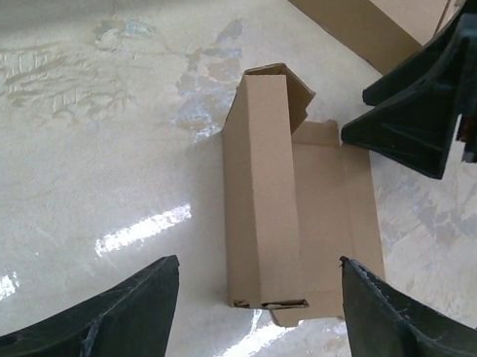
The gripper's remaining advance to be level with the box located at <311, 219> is 0.111m.
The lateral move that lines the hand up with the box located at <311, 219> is 0.034m right.
